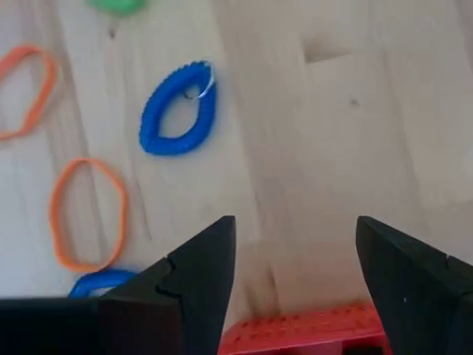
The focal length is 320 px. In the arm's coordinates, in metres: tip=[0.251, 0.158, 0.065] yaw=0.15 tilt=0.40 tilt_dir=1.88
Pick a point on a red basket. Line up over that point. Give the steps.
Red basket: at (321, 331)
Spot straight below the gripper: (297, 211)
Error right in the picture ≈ 0.010 m
Error up in the picture ≈ -0.051 m
Picture right, in the arm's axes = (cos(yaw), sin(yaw)) = (cos(0.15), sin(0.15)) = (0.989, 0.149)
Picture up, in the arm's axes = (-sin(yaw), cos(yaw)) = (-0.149, 0.989)
Move = error right * picture right + error up * picture up = 0.010 * (0.989, 0.149) + (-0.051) * (-0.149, 0.989) = (0.017, -0.049) m
New position = tip + move = (0.251, 0.158) + (0.017, -0.049) = (0.268, 0.109) m
Distance to move = sqrt(0.017^2 + (-0.049)^2) = 0.052 m
Lined up before the move (within 0.02 m)? 0.052 >= 0.02, so no
